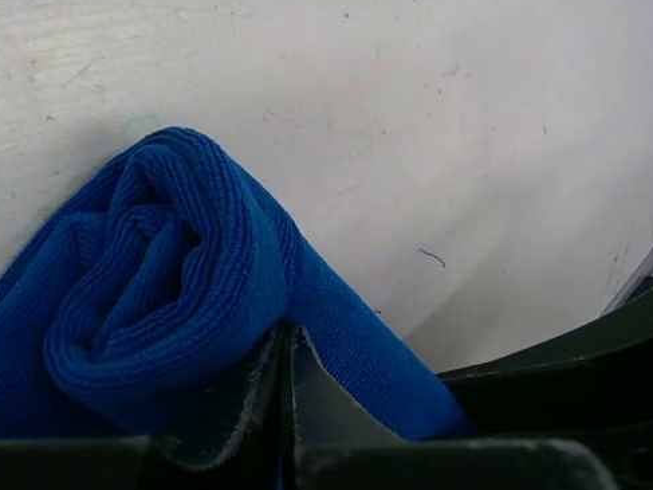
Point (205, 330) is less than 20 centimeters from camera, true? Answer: yes
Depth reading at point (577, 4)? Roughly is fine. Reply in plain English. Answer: Roughly 35 centimeters.
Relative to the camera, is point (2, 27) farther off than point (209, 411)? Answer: yes
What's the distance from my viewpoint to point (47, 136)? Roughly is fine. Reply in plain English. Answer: The depth is 13 centimeters.
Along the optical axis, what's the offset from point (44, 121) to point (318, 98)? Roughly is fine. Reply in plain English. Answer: By about 6 centimeters.
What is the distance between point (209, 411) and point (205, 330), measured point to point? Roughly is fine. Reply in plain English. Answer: About 3 centimeters.
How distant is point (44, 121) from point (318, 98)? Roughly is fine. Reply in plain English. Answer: Best guess: 10 centimeters.
